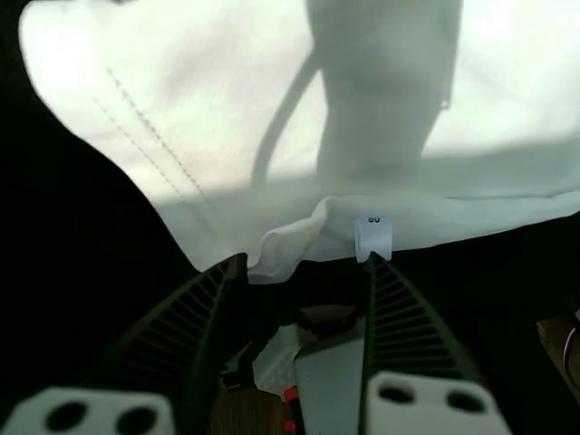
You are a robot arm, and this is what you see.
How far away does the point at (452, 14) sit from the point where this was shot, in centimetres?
11.9 cm
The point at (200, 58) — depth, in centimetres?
11.8 cm
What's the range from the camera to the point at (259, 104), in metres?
0.131 m
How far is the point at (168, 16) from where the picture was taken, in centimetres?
11.0 cm
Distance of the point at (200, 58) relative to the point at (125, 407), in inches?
3.6 in
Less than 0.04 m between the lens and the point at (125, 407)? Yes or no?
no
